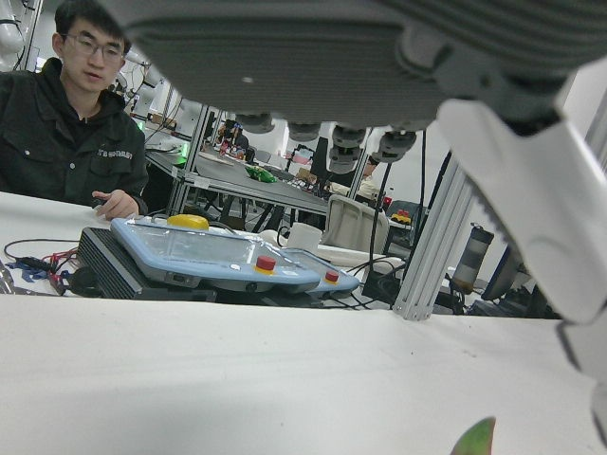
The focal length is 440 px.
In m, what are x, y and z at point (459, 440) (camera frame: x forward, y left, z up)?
(0.407, -0.144, -0.200)

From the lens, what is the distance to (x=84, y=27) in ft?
3.459

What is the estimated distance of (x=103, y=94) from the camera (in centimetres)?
132.7

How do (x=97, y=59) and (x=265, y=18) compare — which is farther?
(x=97, y=59)

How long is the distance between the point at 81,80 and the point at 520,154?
4.299 feet

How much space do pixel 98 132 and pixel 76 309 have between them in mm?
1031

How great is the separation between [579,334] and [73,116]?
1.392 metres

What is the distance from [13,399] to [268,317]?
296mm

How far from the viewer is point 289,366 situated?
1.445ft

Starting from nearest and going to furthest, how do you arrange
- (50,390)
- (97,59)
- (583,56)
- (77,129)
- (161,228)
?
(583,56) → (50,390) → (161,228) → (97,59) → (77,129)

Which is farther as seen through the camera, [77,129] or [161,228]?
[77,129]

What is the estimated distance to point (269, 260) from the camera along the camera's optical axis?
0.662 metres

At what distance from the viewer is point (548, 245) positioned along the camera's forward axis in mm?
76

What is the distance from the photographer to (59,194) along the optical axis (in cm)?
121.8

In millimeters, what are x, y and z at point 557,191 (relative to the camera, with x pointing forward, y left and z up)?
(74, -42, 6)

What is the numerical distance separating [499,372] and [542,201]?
2.061 feet

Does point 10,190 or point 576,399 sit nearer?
point 576,399

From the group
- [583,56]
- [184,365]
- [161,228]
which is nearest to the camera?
[583,56]

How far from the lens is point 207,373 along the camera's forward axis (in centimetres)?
38.0

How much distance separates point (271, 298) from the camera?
26.02 inches

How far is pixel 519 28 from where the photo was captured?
0.212ft

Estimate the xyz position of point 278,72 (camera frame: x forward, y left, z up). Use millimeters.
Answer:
(91, 6, 32)

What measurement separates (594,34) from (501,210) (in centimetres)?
3.2
